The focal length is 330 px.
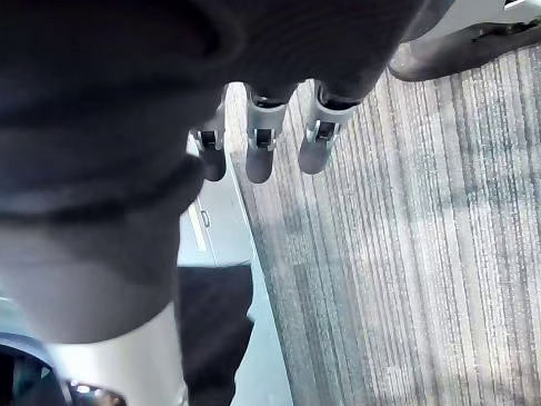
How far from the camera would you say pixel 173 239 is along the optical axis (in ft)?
0.217

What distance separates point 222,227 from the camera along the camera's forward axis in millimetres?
457

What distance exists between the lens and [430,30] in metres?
0.251

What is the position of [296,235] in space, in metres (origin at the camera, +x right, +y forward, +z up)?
(0.037, 0.494, -0.047)

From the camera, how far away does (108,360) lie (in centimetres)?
6.2

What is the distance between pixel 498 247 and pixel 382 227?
0.403 ft

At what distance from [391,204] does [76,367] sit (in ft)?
1.346

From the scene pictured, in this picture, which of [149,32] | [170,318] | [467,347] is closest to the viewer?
[149,32]

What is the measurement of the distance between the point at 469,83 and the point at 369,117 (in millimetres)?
107

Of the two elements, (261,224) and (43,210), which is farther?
(261,224)

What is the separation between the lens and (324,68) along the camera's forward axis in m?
0.073

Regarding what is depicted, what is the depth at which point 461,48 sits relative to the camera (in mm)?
359

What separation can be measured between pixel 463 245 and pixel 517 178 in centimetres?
8.9

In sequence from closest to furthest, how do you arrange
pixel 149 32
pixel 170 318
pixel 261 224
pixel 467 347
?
pixel 149 32, pixel 170 318, pixel 467 347, pixel 261 224

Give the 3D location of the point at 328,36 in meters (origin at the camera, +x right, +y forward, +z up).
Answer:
(0.011, 0.064, 0.031)

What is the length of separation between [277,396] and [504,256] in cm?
35.2

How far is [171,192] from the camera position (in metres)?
0.061

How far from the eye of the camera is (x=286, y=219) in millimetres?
498

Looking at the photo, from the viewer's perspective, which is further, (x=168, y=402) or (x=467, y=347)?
(x=467, y=347)

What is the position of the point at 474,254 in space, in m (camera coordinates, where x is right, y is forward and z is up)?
(0.234, 0.392, -0.059)

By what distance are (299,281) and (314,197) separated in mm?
131

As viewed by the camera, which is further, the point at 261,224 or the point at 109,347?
the point at 261,224

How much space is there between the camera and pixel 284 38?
0.202 ft
